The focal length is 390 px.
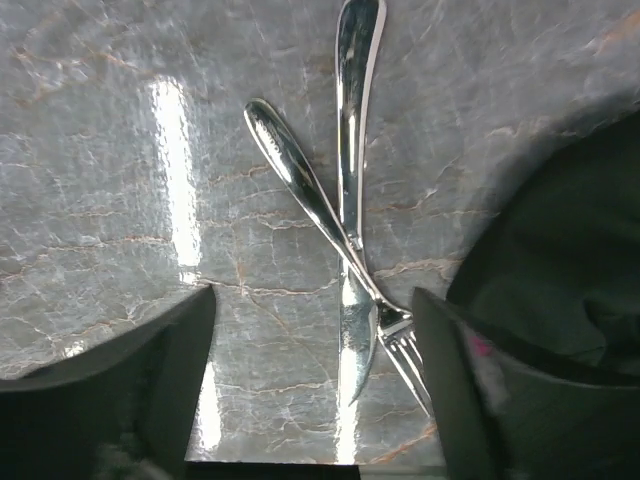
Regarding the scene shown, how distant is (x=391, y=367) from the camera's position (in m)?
0.238

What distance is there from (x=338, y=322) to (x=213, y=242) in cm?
8.4

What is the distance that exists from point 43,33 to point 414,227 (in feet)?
0.630

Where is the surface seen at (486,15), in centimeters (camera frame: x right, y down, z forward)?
(7.2, -9.7, 16.6)

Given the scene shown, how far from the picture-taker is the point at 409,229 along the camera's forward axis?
204 millimetres

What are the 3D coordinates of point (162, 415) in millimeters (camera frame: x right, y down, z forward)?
(-38, 43, 96)

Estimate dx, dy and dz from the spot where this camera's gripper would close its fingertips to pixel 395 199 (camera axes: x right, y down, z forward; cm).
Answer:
(4.1, -4.2, 4.9)

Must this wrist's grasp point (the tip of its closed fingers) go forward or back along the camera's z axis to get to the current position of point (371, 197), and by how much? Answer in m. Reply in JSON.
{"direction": "forward", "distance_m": 0.048}

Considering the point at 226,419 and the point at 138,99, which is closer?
the point at 138,99

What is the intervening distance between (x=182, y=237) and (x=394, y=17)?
145 mm

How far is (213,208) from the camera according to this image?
0.653 feet

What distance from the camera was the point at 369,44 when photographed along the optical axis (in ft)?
0.556

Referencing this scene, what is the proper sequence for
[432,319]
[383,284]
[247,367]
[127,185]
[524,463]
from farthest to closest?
[247,367] > [383,284] > [127,185] > [432,319] > [524,463]

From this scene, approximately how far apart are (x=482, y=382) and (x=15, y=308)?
250mm

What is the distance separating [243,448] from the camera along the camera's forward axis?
0.869ft

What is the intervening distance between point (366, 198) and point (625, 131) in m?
0.116

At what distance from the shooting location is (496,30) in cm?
16.8

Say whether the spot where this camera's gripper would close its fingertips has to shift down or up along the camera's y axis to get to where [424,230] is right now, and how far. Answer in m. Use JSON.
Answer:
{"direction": "up", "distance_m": 0.026}

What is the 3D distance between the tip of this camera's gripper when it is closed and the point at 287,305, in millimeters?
76

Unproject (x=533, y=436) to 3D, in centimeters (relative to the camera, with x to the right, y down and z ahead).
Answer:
(3.6, 3.3, 6.5)

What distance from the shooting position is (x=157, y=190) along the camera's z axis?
195 mm

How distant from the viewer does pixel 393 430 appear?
0.259 meters

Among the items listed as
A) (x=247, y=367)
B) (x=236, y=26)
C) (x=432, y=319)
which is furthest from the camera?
(x=247, y=367)

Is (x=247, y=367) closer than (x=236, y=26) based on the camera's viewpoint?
No

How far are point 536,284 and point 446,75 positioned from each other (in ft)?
0.341

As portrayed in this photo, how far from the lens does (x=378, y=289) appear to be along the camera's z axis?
0.711ft

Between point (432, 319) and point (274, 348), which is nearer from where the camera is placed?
point (432, 319)
